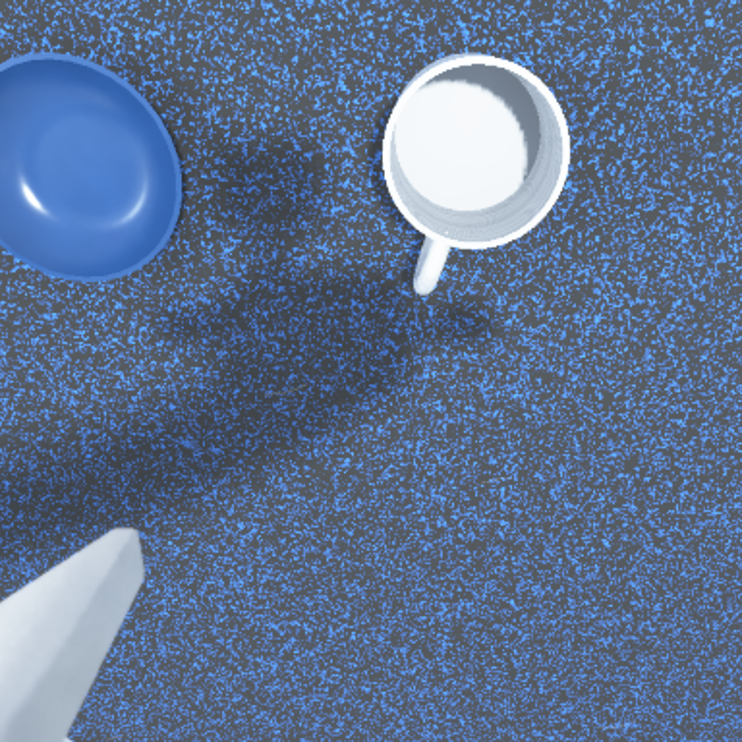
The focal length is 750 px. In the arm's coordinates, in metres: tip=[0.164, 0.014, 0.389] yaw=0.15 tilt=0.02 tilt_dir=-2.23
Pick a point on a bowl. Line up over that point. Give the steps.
Bowl: pixel (68, 167)
Where the gripper would land: (439, 171)
Gap right in the image ≈ -0.204 m
Gap up in the image ≈ 0.002 m
Image right, in the arm's axes = (cos(yaw), sin(yaw)) = (cos(0.15), sin(0.15)) = (0.989, 0.149)
Image up, in the arm's axes = (-sin(yaw), cos(yaw)) = (-0.149, 0.989)
Move = gap right · image right + gap up · image up = -0.204 · (0.989, 0.149) + 0.002 · (-0.149, 0.989) = (-0.202, -0.028) m
New position = tip + move = (0.164, 0.014) + (-0.202, -0.028) = (-0.038, -0.014) m
Length of the move = √((-0.202)² + (-0.028)²) = 0.204 m
Lined up before moving (within 0.02 m)? 0.204 ≥ 0.02, so no
